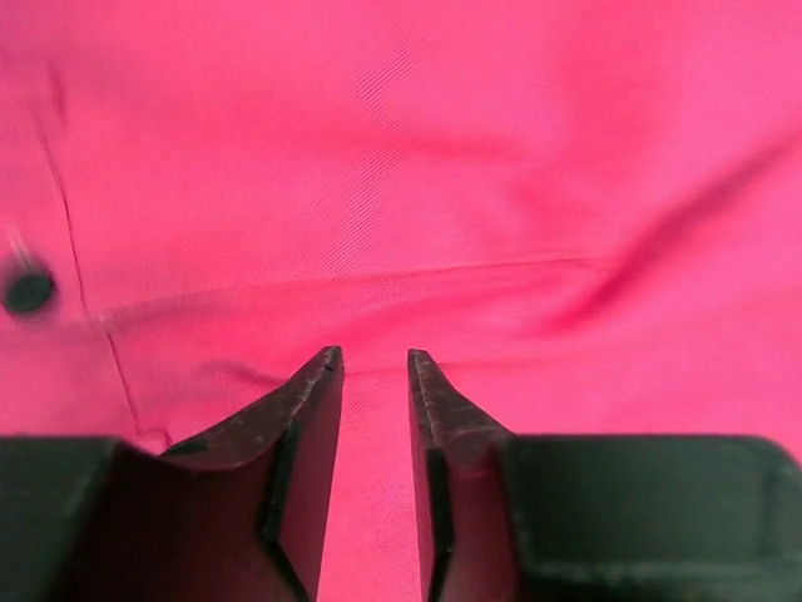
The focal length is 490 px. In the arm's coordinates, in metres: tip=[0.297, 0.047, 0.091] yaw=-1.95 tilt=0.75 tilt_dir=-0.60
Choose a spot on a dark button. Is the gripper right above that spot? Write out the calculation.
Dark button: pixel (29, 294)
Going straight down, the gripper lands at: (351, 322)
Offset right in the image ≈ -0.125 m
Offset up in the image ≈ 0.015 m
Image right, in the arm's axes = (cos(yaw), sin(yaw)) = (cos(-1.95), sin(-1.95)) = (-0.370, -0.929)
Image up, in the arm's axes = (-sin(yaw), cos(yaw)) = (0.929, -0.370)
Move = offset right × image right + offset up × image up = -0.125 × (-0.370, -0.929) + 0.015 × (0.929, -0.370) = (0.060, 0.111) m
Target = tip + move = (0.297, 0.047) + (0.060, 0.111) = (0.357, 0.158) m
Length of the move = √(0.060² + 0.111²) = 0.126 m
Lined up (within 0.02 m)? 0.126 ≥ 0.02, so no
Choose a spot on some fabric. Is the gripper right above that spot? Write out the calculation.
Fabric: pixel (541, 193)
Going straight down, the gripper lands at: (351, 322)
Offset right in the image ≈ 0.081 m
Offset up in the image ≈ 0.054 m
Image right, in the arm's axes = (cos(yaw), sin(yaw)) = (cos(-1.95), sin(-1.95)) = (-0.370, -0.929)
Image up, in the arm's axes = (-sin(yaw), cos(yaw)) = (0.929, -0.370)
Move = offset right × image right + offset up × image up = 0.081 × (-0.370, -0.929) + 0.054 × (0.929, -0.370) = (0.020, -0.095) m
Target = tip + move = (0.297, 0.047) + (0.020, -0.095) = (0.317, -0.048) m
Length of the move = √(0.020² + (-0.095)²) = 0.097 m
Lined up (within 0.02 m)? 0.097 ≥ 0.02, so no
